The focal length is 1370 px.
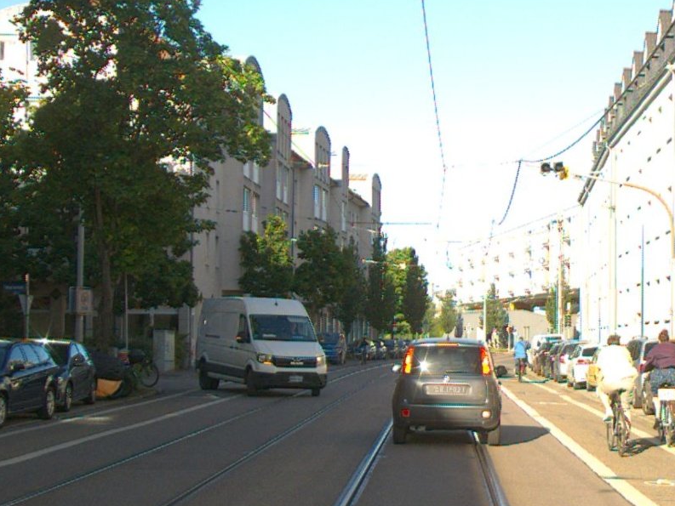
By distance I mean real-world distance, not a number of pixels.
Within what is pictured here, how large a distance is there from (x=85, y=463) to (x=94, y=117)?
19.1 m

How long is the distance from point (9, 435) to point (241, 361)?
15.1 m

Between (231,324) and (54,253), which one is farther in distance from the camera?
(54,253)

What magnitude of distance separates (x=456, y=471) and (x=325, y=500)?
332 cm

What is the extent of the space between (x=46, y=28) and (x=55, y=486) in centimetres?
2187

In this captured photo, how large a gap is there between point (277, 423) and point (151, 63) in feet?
42.9

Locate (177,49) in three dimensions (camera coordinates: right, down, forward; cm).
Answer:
(-402, -490, 3568)

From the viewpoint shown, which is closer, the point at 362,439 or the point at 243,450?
the point at 243,450

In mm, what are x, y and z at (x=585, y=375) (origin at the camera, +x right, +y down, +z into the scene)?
(8108, 3815, 44513)

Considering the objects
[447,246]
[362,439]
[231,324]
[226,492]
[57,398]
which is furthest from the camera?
[447,246]

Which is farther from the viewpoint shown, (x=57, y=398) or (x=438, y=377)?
(x=57, y=398)

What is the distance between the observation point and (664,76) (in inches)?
1926

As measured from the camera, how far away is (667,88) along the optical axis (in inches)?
1945

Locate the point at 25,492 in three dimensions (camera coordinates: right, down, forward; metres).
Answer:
(-3.06, 2.25, 13.71)

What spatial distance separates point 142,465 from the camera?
16.6 metres

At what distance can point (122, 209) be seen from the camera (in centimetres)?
3681

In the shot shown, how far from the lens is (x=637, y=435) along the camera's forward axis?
22986 mm

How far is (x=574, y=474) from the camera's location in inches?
625

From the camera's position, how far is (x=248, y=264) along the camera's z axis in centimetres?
7105

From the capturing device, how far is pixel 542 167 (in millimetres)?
36230

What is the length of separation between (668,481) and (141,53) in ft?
72.3

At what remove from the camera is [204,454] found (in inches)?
720

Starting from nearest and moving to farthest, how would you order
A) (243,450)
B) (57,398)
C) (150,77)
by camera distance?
(243,450) → (57,398) → (150,77)
